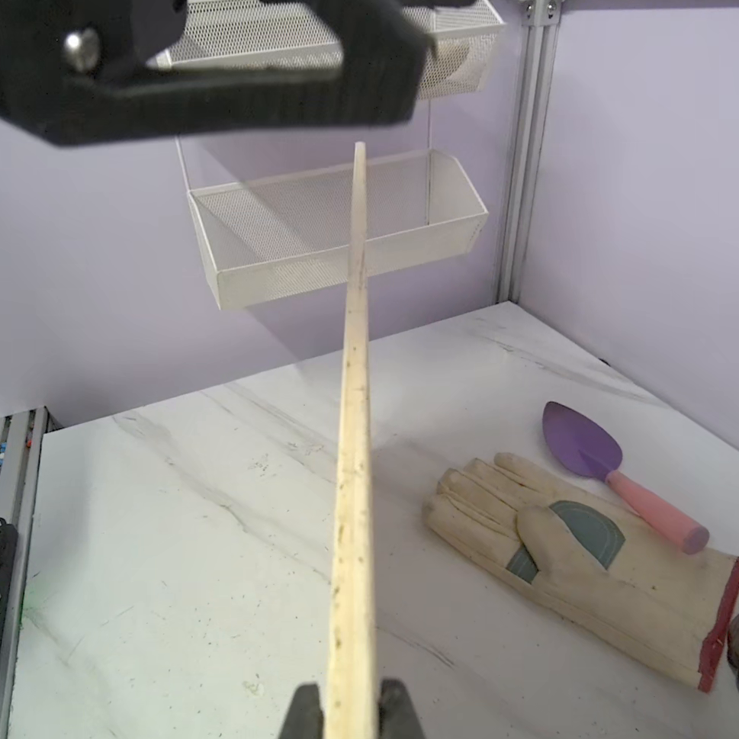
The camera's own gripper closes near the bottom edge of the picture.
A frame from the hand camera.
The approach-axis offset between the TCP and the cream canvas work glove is 29.2 cm.
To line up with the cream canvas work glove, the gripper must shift right.
